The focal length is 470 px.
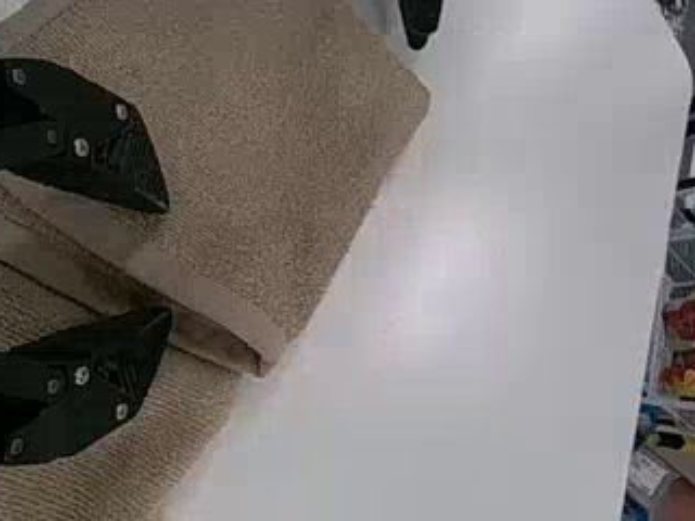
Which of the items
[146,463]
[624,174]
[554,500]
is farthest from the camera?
[624,174]

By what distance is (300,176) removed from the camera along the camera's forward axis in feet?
0.781

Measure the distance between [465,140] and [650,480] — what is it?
191.4cm

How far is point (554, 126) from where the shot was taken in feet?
1.313

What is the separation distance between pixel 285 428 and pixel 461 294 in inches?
5.73

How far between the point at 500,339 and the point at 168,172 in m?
0.241

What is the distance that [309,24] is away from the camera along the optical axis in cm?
25.5

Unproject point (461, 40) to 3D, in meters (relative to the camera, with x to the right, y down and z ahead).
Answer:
(0.083, -0.161, 0.345)

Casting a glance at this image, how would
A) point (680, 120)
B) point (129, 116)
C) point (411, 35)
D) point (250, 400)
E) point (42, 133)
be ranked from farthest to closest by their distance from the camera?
1. point (680, 120)
2. point (411, 35)
3. point (250, 400)
4. point (129, 116)
5. point (42, 133)

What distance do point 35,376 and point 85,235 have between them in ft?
0.255

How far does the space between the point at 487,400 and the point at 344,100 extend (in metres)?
0.210

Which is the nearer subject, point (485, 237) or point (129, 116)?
point (129, 116)

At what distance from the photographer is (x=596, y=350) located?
0.394 m

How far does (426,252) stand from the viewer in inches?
11.74

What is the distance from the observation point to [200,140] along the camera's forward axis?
0.213 m

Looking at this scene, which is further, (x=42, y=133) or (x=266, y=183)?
(x=266, y=183)

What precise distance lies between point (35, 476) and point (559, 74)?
0.455m

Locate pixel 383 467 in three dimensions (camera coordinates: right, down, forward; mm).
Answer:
(19, 114, 260)

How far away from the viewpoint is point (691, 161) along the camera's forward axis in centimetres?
272.8

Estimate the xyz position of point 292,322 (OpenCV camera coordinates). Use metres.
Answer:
(-0.026, 0.029, 0.219)

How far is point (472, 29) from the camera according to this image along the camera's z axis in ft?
1.157

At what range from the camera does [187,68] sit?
215 millimetres

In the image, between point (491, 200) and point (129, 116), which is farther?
point (491, 200)
